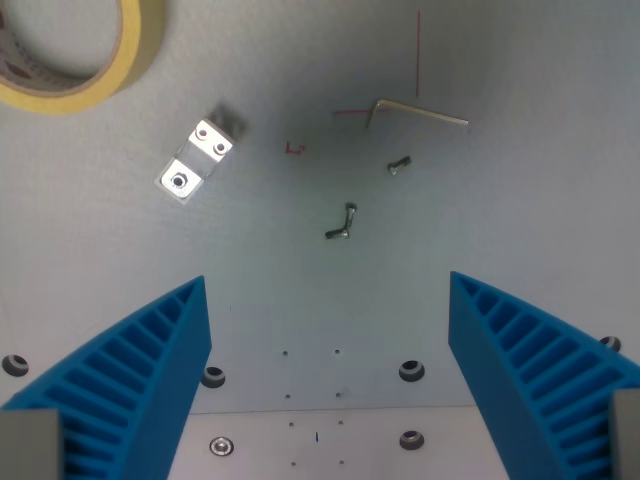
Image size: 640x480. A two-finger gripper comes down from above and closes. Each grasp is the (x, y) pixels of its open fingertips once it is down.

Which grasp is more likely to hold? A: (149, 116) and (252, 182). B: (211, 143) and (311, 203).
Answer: A

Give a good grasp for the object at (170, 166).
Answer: [[168, 130], [228, 178]]

